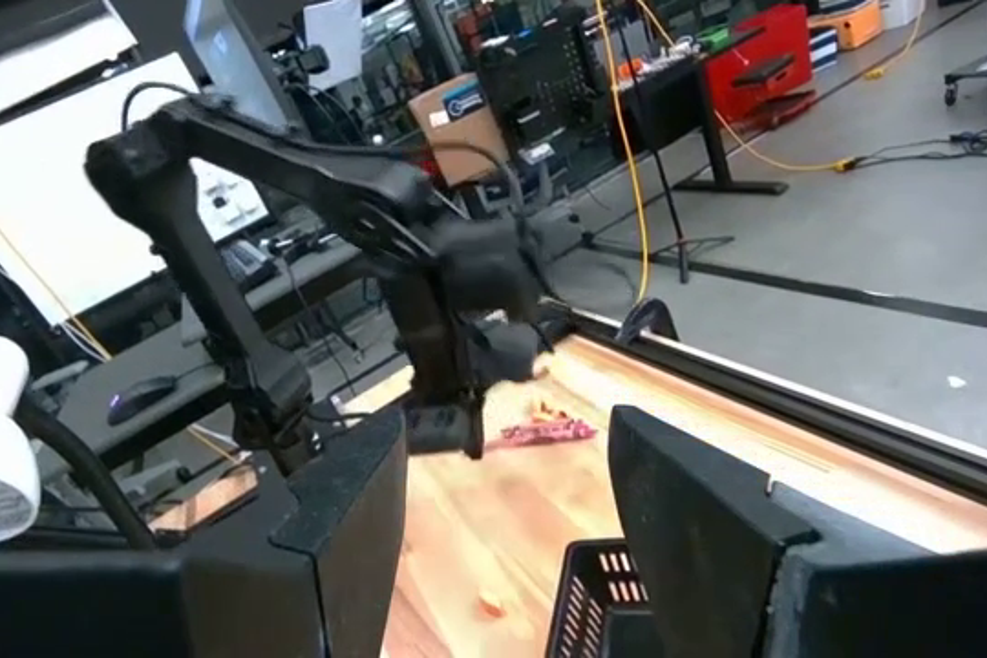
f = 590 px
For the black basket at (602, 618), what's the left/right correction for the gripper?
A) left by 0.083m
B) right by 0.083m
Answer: B) right by 0.083m
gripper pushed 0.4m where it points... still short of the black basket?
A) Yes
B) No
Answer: B) No
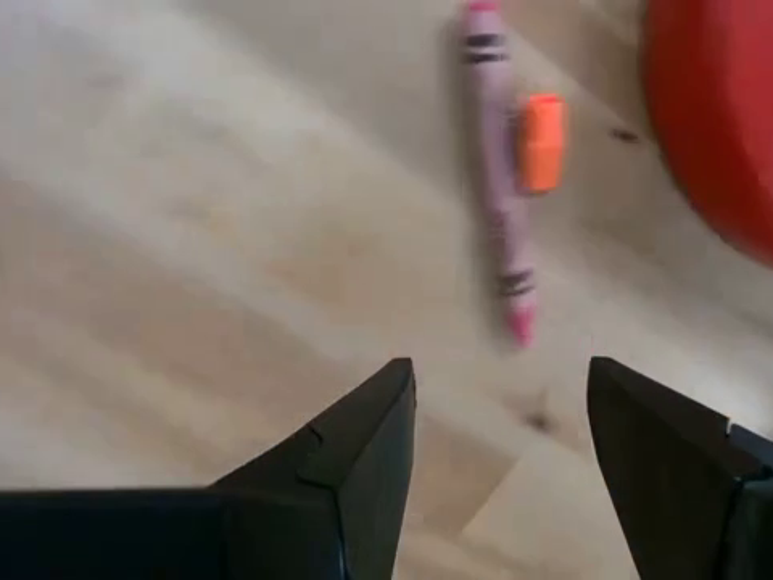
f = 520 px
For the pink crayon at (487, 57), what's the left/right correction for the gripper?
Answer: Left by 0.004m.
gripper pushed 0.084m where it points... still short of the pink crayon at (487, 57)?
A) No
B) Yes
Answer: A) No
